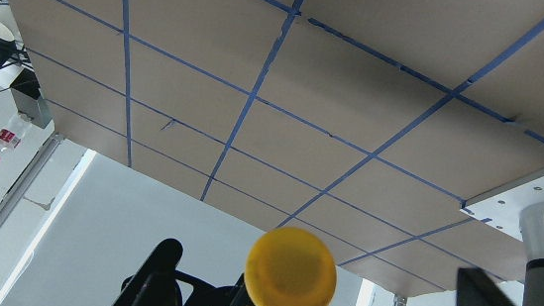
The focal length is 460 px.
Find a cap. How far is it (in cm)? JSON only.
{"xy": [289, 270], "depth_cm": 20.1}
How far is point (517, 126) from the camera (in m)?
0.619
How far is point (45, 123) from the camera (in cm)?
137.8
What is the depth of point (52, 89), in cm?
110.9
